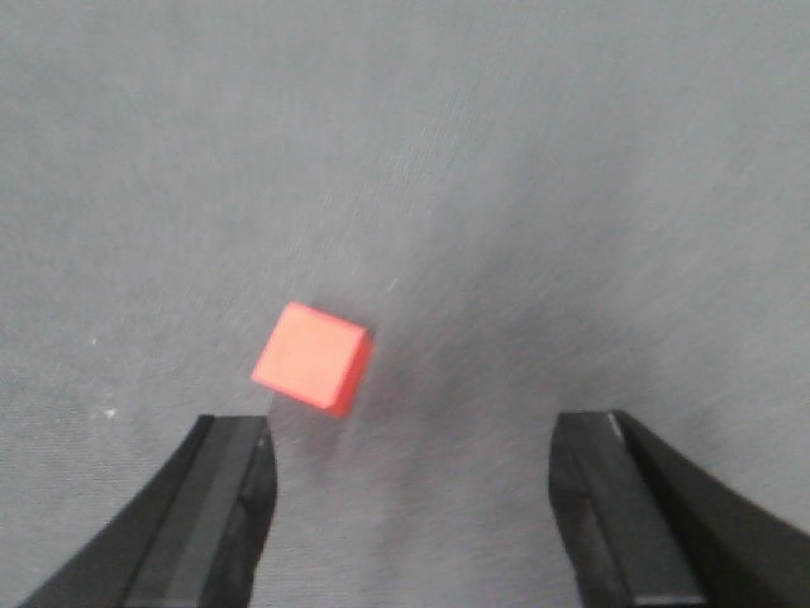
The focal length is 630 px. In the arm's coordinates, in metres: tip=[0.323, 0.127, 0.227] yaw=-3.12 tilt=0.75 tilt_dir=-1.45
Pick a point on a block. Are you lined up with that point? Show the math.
Block: at (317, 355)
Spot straight below the gripper: (430, 491)
Gap right in the picture ~ -0.045 m
Gap up in the picture ~ 0.051 m
Picture right, in the arm's axes = (cos(yaw), sin(yaw)) = (cos(-3.12), sin(-3.12)) = (-1.000, -0.022)
Picture up, in the arm's axes = (-sin(yaw), cos(yaw)) = (0.022, -1.000)
Move = gap right * picture right + gap up * picture up = -0.045 * (-1.000, -0.022) + 0.051 * (0.022, -1.000) = (0.046, -0.050) m
Goal = tip + move = (0.323, 0.127) + (0.046, -0.050) = (0.369, 0.077) m
Distance to move = sqrt(0.046**2 + (-0.050)**2) = 0.068 m
Lined up (within 0.02 m)? 0.068 >= 0.02, so no
